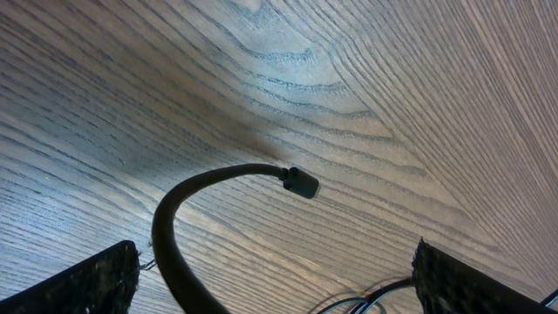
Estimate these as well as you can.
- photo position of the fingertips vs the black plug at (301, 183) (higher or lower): lower
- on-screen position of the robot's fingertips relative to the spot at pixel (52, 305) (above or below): above
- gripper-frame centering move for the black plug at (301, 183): right by 15 mm / down by 32 mm
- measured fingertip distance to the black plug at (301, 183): 106 mm
